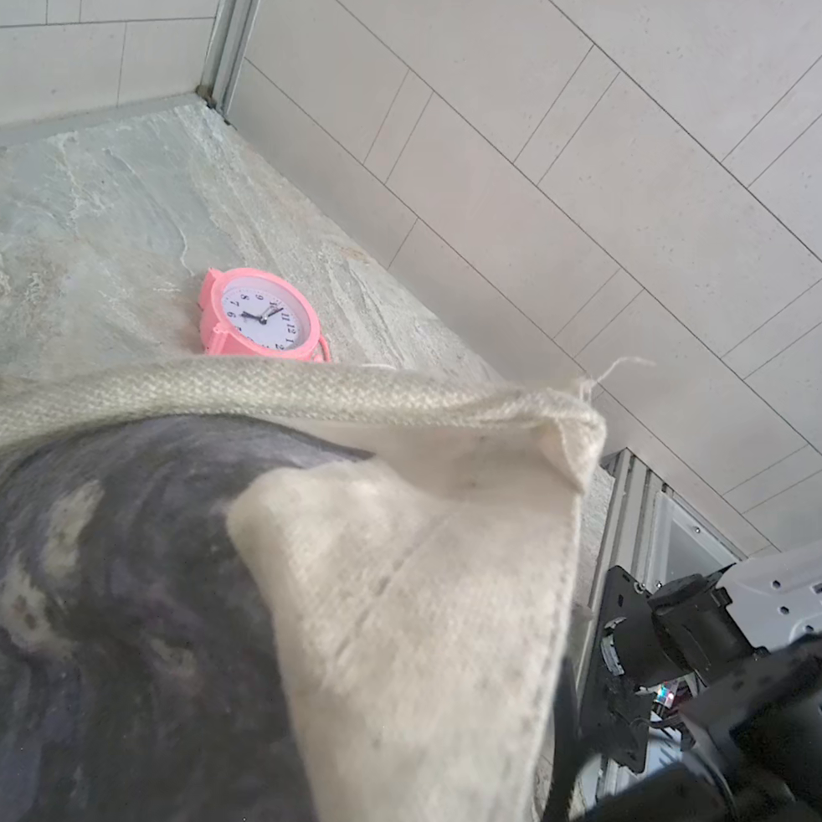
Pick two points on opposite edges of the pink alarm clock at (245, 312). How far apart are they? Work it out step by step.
Actual span ≈ 10.8 cm
Opposite edges: (201, 309), (318, 317)
Span in the image = √((318 − 201)² + (317 − 309)²) = 117 px
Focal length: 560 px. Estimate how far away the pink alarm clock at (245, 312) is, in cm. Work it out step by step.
Depth = focal length × actual span / span in the image = 560 × 10.8 / 117 = 51.7 cm
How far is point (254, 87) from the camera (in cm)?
71.7
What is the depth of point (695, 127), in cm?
56.3
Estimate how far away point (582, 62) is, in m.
0.572
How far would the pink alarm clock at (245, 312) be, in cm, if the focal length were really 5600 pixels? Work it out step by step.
Depth = focal length × actual span / span in the image = 5600 × 10.8 / 117 = 516.9 cm
